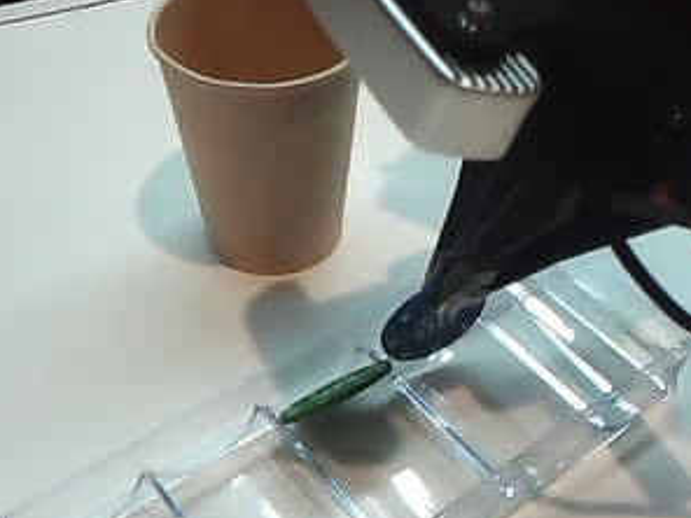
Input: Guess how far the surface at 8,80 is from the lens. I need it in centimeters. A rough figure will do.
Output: Around 48 cm.
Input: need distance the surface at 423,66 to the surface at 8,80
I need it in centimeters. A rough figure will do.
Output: Around 32 cm.
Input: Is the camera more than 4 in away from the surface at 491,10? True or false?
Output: True.
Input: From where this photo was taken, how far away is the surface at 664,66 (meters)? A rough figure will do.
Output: Around 0.24 m.
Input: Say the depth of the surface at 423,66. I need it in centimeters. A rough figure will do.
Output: Around 21 cm.
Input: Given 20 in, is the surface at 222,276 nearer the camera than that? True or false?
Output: True.
